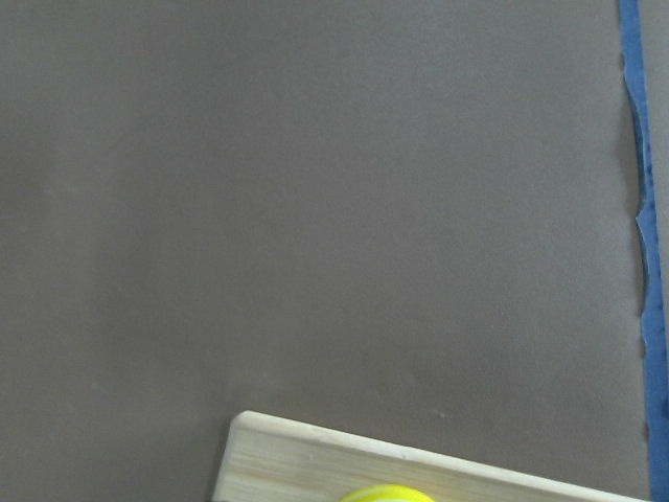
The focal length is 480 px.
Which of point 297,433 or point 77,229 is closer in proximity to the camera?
point 297,433

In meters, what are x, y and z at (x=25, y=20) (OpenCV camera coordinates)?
(-0.150, -0.111, 0.232)

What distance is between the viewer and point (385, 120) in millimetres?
222

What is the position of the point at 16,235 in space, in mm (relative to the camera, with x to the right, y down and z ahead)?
(-139, -6, 210)

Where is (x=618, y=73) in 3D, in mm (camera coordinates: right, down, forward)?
(133, -83, 227)

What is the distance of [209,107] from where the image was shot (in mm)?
223

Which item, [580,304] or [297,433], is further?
[580,304]

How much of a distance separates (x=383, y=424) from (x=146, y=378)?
0.098m

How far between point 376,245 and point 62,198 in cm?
14.0

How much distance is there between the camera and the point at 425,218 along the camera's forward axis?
21.2 cm

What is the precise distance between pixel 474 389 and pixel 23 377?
18.5 cm

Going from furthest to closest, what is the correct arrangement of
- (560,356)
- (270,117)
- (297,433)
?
1. (270,117)
2. (560,356)
3. (297,433)

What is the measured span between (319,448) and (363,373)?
0.035 m

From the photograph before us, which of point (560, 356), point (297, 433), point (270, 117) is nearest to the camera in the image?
point (297, 433)

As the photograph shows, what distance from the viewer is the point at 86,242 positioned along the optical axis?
21.0 centimetres

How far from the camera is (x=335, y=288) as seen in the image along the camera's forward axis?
20.6 centimetres

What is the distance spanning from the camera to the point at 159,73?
0.226 m

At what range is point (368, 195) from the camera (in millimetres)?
215

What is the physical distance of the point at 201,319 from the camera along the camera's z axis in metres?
0.203

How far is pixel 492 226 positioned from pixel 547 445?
0.092m

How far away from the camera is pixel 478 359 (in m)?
0.200

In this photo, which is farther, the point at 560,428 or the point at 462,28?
the point at 462,28
